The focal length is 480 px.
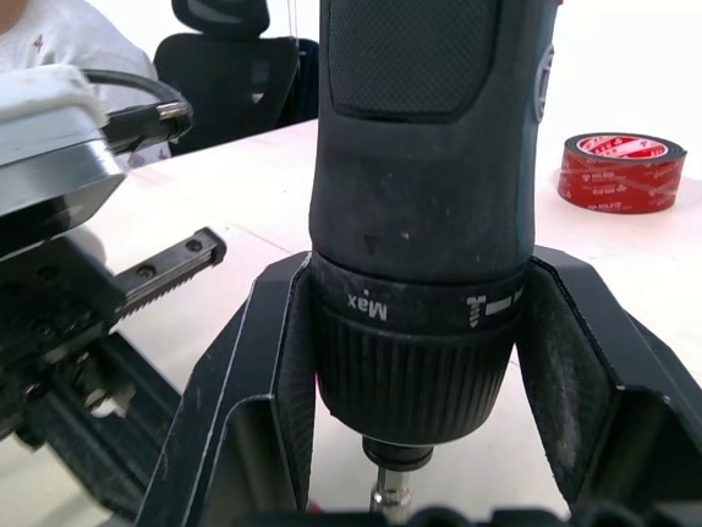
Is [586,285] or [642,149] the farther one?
[642,149]

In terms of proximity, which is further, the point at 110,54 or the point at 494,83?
the point at 110,54

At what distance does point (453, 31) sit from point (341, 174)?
2.5 centimetres

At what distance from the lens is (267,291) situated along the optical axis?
0.255ft

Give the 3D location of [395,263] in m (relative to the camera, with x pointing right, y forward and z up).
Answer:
(0.007, 0.072, 0.000)

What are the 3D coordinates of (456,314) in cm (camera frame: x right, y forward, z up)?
(1.6, 7.3, -0.8)

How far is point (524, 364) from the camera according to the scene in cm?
8.5

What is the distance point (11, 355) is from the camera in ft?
0.36

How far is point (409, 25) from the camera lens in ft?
0.20

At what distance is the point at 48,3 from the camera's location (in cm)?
86.9

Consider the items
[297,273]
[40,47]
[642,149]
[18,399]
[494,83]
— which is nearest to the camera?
[494,83]

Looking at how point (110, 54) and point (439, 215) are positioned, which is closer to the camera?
point (439, 215)

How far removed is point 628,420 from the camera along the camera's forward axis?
60 mm

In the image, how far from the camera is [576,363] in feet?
0.21

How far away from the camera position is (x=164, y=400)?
12.1 cm

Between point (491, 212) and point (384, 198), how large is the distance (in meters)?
0.02

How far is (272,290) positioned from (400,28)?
0.04 m

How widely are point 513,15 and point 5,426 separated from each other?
0.440 ft

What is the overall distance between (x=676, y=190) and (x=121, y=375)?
19.43 inches

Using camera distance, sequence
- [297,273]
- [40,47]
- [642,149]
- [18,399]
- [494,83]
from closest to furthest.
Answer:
[494,83] < [297,273] < [18,399] < [642,149] < [40,47]

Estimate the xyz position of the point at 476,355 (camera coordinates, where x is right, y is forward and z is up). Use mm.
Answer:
(20, 78, -15)

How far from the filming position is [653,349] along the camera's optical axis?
0.203ft
